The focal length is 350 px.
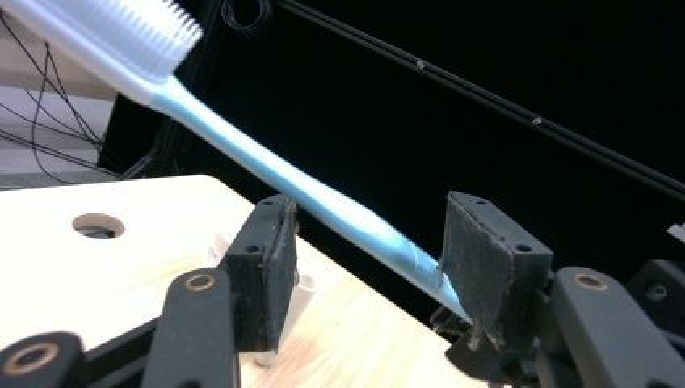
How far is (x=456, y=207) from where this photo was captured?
0.312 feet

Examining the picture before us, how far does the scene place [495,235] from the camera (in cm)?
7.8

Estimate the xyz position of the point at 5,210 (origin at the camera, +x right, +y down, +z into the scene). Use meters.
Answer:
(-0.329, 0.016, 0.340)

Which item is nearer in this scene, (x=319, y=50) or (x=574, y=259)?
(x=574, y=259)

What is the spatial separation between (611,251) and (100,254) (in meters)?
0.958

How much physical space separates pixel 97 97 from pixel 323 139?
1.097 metres

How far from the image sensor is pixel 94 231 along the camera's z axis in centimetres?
37.1

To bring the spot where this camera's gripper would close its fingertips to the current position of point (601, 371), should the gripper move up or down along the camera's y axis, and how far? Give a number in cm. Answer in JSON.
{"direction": "down", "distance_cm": 1.7}

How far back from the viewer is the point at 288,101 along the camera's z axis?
110.7 cm

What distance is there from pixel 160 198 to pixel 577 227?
2.829ft

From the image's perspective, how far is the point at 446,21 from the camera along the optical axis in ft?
2.918

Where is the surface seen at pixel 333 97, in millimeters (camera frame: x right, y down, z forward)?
(-26, -285, 1038)

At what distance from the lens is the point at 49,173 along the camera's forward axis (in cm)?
137.9

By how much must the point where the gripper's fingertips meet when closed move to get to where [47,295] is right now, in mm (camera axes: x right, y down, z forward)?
(-249, 74, 169)

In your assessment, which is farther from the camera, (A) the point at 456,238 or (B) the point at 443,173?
(B) the point at 443,173

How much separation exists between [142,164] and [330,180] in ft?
2.629

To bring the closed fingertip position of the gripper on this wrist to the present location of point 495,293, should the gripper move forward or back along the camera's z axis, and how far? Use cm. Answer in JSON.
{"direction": "back", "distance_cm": 3.8}

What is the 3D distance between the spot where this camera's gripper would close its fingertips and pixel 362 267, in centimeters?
92.5

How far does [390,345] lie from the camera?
0.431m

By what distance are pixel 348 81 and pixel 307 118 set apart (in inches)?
6.65

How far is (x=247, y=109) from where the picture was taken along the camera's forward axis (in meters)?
1.178

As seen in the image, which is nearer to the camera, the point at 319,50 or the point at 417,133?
the point at 417,133

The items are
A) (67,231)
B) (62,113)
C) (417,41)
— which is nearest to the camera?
(67,231)

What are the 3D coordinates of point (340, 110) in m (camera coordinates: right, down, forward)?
(-0.007, -0.246, 1.033)

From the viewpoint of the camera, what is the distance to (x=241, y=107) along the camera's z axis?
118.9cm

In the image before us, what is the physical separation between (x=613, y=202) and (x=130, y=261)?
0.921 metres

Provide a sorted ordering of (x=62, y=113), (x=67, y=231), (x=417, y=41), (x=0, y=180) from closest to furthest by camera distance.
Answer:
(x=67, y=231) < (x=417, y=41) < (x=0, y=180) < (x=62, y=113)
